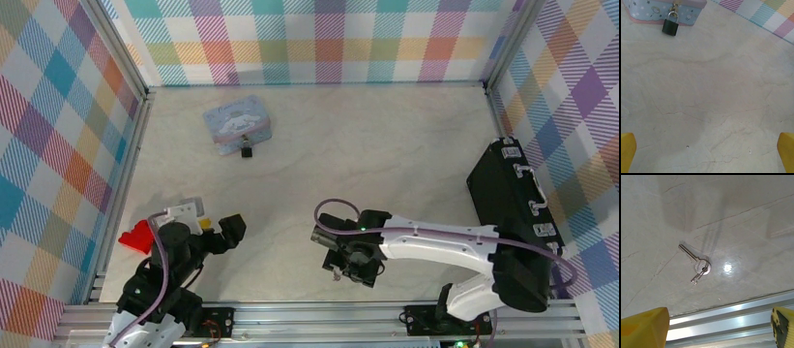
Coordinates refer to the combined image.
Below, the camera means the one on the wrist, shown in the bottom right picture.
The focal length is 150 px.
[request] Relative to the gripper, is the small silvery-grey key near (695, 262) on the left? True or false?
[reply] True.
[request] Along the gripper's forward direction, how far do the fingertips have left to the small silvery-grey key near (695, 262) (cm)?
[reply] 6.4
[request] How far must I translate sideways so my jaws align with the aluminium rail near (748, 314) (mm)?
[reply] right: 36
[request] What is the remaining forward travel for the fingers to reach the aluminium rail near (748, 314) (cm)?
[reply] 6.0
